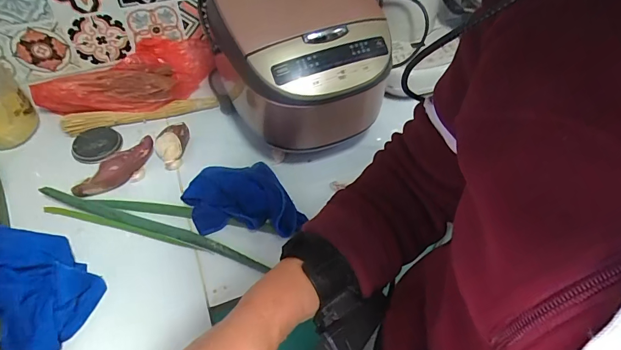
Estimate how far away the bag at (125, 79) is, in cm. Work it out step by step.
Edges: (36, 105), (208, 45)
Physical span ~ 35.2 cm
Span in pixels = sqrt((208 - 36)**2 + (105 - 45)**2) = 182 px
Focal length ~ 380 px
Distance from the camera = focal length * physical span / span in pixels = 380 * 35.2 / 182 = 73.5 cm
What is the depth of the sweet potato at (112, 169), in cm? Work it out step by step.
Edges: (72, 194), (153, 145)
Physical span ~ 15.5 cm
Span in pixels = sqrt((153 - 72)**2 + (194 - 145)**2) = 95 px
Distance from the camera = focal length * physical span / span in pixels = 380 * 15.5 / 95 = 62.0 cm
